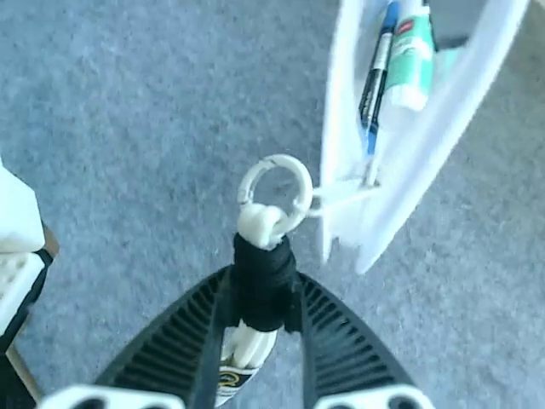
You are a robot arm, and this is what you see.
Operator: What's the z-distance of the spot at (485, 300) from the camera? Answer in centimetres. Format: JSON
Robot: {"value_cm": 29.4}
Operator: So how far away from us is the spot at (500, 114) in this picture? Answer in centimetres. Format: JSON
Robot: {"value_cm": 35.2}
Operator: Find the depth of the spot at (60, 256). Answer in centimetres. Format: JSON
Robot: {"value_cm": 25.5}
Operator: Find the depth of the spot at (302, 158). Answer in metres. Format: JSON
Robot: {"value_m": 0.306}
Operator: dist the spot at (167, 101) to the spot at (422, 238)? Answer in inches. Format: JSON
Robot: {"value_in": 8.9}
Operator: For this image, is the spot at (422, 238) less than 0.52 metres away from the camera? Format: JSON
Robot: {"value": true}
